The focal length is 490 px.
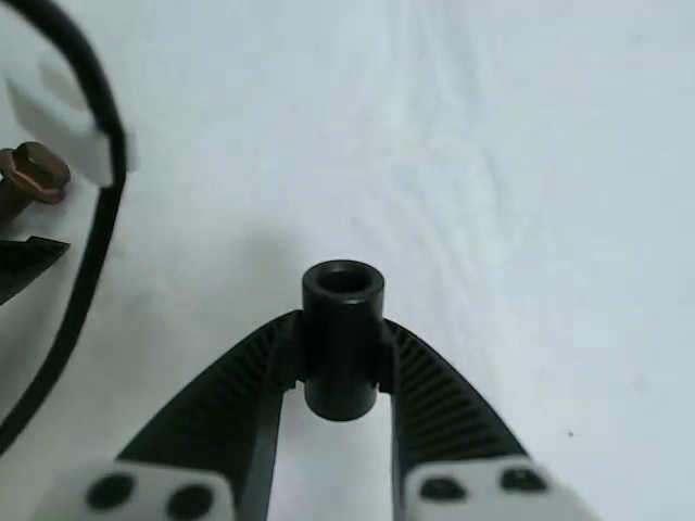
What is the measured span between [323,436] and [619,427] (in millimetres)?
91

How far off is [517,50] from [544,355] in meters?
0.094

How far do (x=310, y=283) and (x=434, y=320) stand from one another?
5.1 centimetres

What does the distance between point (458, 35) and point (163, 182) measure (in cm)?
10.3

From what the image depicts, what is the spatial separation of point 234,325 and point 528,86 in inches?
4.64

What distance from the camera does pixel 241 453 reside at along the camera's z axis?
3.28 inches

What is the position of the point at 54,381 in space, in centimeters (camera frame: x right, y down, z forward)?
(-9.7, 3.9, 15.8)

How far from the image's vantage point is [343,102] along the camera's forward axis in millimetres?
154

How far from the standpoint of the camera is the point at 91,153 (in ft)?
0.516

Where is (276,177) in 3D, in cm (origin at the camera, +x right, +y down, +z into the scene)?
(-2.6, -2.6, 15.5)

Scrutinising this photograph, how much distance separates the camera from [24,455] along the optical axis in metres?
0.158

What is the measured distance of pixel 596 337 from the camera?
5.93 inches

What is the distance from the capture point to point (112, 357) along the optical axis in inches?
6.19

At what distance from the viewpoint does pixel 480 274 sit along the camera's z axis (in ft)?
0.499

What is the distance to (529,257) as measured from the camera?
0.497ft

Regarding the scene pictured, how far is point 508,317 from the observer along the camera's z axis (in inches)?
5.98

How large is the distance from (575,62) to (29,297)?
7.36 inches

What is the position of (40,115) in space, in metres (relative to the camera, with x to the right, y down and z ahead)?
(-0.102, -0.047, 0.158)
